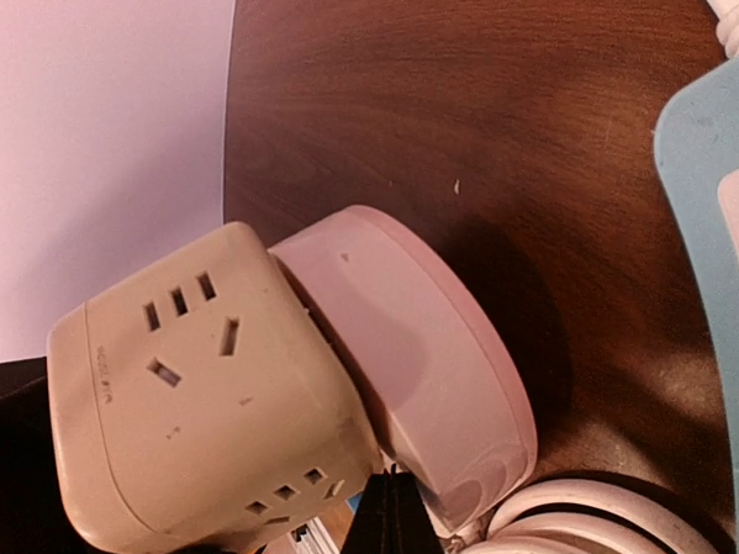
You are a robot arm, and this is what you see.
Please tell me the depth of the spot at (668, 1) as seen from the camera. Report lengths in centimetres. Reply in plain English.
From where the picture was taken, the spot at (668, 1) is about 6.1 centimetres away.
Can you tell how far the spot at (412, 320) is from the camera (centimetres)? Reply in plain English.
Relative to the camera, the spot at (412, 320) sits at a depth of 8.0 centimetres.
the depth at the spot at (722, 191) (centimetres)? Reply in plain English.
The spot at (722, 191) lies at roughly 4.1 centimetres from the camera.
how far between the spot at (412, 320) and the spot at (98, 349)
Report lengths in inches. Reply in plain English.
The direct distance between the spot at (412, 320) and the spot at (98, 349) works out to 2.5 inches.
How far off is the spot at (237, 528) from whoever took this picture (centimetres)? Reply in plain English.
The depth of the spot at (237, 528) is 6.7 centimetres.
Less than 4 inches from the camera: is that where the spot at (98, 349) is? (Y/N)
Y
